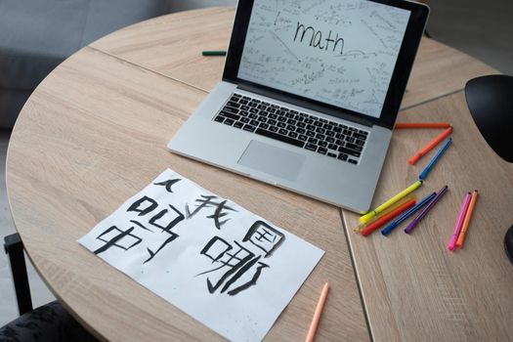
Input: Let me check the distance from the purple marker located at (x=425, y=210) to the blue marker located at (x=407, y=214). [feet] Format: JSON
Output: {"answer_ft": 0.1}
Input: How much distance separates the camera from the purple marker located at (x=425, y=210)? [feet] Format: JSON
Output: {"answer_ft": 4.7}
Input: What's the straight distance from the laptop keyboard located at (x=294, y=128) over to the yellow marker located at (x=390, y=201)? [feet] Format: JSON
Output: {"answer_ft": 0.8}
Input: Can you tell how far the pink marker located at (x=459, y=221) is from the camera? [feet] Format: JSON
Output: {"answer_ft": 4.6}
